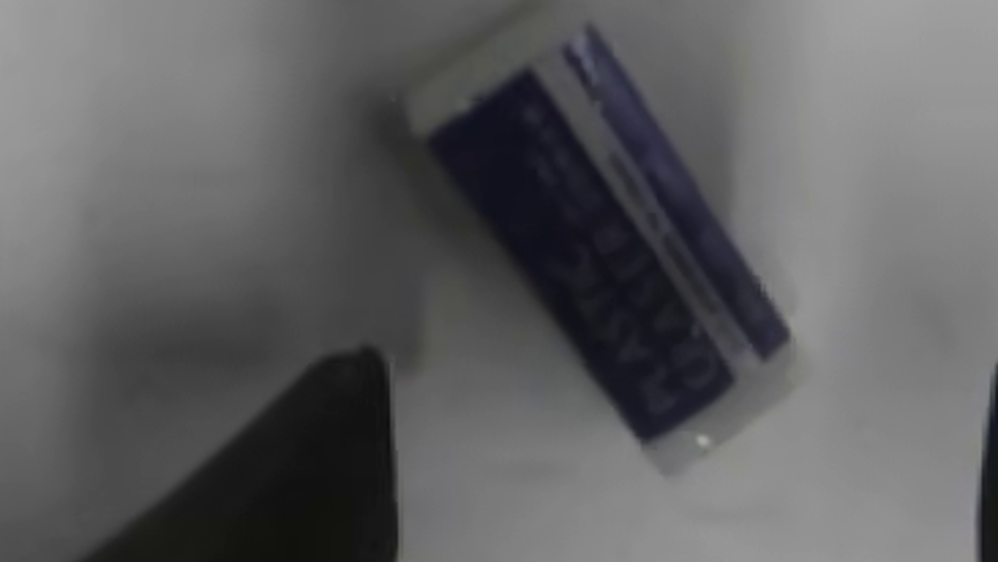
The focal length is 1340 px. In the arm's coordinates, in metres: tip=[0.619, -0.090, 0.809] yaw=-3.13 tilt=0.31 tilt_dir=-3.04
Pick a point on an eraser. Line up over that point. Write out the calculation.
Eraser: pixel (606, 230)
Going straight down, the gripper lands at: (625, 371)
Error right in the image: about -0.002 m
Error up in the image: about 0.016 m
Image right, in the arm's axes = (cos(yaw), sin(yaw)) = (cos(-3.13), sin(-3.13)) = (-1.000, -0.012)
Image up, in the arm's axes = (-sin(yaw), cos(yaw)) = (0.012, -1.000)
Move = error right * image right + error up * image up = -0.002 * (-1.000, -0.012) + 0.016 * (0.012, -1.000) = (0.002, -0.016) m
New position = tip + move = (0.619, -0.090) + (0.002, -0.016) = (0.621, -0.106) m
Distance to move = sqrt(0.002^2 + (-0.016)^2) = 0.016 m
Lined up to begin with (within 0.02 m)? 0.016 < 0.02, so yes
